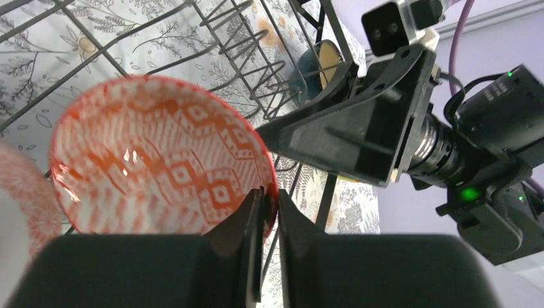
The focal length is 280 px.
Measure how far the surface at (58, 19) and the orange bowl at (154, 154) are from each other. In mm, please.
121 millimetres
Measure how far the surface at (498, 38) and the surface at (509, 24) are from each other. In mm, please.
35 millimetres
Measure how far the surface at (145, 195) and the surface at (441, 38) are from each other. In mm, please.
871 millimetres
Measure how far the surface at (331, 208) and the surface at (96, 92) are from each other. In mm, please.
453 millimetres
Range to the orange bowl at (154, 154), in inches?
6.6 inches
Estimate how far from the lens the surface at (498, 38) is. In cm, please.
69.3 centimetres
